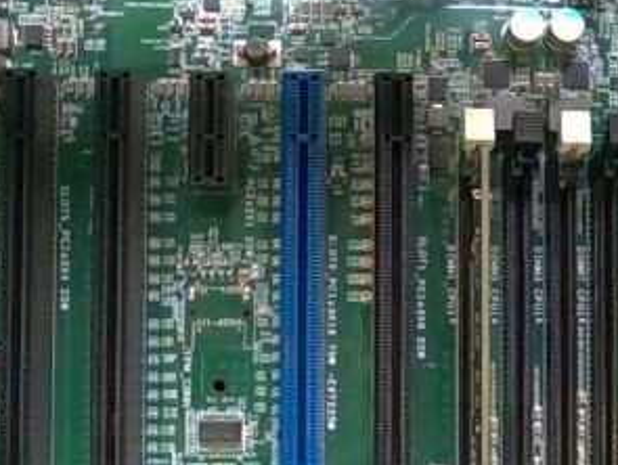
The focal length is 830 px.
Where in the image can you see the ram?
(482, 352)

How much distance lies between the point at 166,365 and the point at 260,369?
2.1 cm

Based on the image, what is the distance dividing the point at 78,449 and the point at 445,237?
3.79 inches

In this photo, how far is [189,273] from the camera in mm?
195

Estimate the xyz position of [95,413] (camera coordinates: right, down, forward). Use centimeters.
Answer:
(-4.7, 4.0, 18.9)

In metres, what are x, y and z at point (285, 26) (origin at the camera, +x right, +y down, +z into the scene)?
(-0.005, -0.048, 0.198)

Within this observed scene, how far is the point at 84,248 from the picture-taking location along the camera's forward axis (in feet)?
0.65

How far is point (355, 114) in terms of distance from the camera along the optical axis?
19.5 cm

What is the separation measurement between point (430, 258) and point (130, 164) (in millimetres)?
71

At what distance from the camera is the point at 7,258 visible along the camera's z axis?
192 millimetres

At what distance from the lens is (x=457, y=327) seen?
18.7 centimetres

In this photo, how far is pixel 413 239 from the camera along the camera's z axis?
18.9 cm

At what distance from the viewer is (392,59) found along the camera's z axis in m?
0.20

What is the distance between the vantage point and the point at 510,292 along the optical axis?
18.5 centimetres

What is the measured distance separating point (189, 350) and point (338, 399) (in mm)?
36
